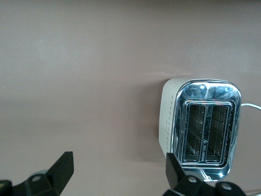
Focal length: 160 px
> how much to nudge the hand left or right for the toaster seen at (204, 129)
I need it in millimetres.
178 to the right
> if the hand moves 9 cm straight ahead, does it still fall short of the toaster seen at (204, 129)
Yes.
